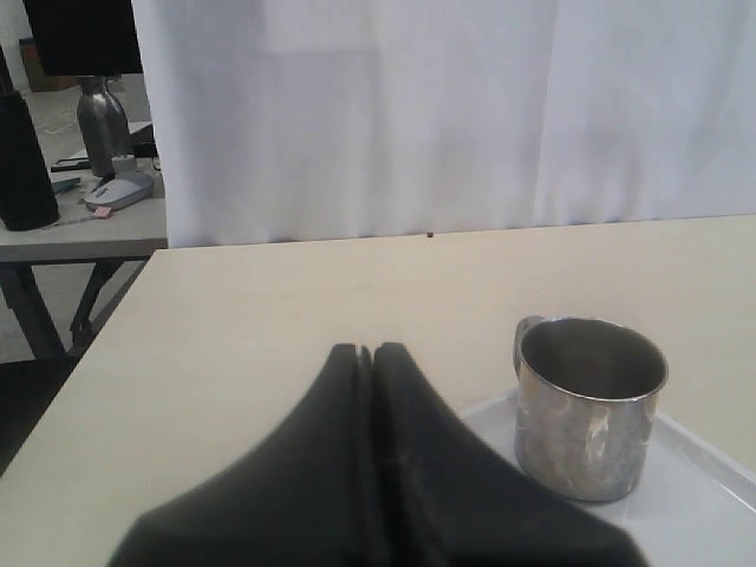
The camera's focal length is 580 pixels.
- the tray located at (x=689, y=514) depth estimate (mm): 344
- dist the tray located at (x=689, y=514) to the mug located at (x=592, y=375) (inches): 4
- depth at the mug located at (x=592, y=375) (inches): 15
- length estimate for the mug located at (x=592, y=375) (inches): 4
